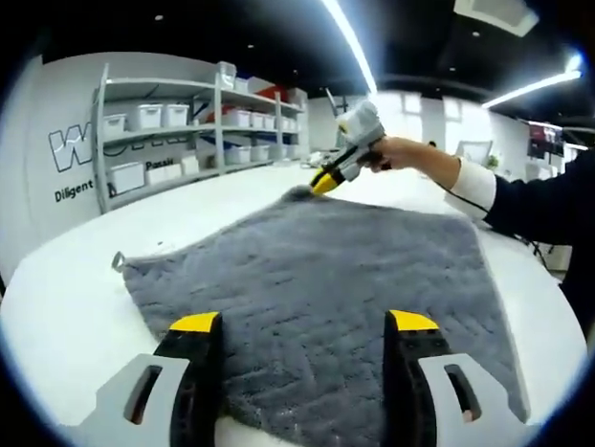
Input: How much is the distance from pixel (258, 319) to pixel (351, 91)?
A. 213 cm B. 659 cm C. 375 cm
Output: B
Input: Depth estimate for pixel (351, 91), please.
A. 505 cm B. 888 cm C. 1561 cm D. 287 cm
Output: A
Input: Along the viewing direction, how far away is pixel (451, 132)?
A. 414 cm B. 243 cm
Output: A
